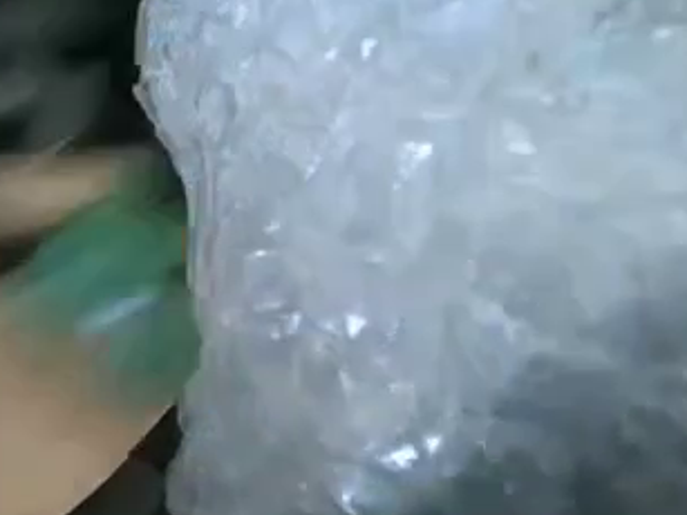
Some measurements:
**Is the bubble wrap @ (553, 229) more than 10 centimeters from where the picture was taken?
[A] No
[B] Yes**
A

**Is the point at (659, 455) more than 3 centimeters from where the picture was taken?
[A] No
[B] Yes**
B

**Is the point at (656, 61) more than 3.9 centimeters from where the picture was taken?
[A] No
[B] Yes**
B

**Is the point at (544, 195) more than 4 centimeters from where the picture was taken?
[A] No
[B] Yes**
B

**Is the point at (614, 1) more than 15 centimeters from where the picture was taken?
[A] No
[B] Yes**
A

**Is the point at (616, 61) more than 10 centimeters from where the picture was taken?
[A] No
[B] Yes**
A

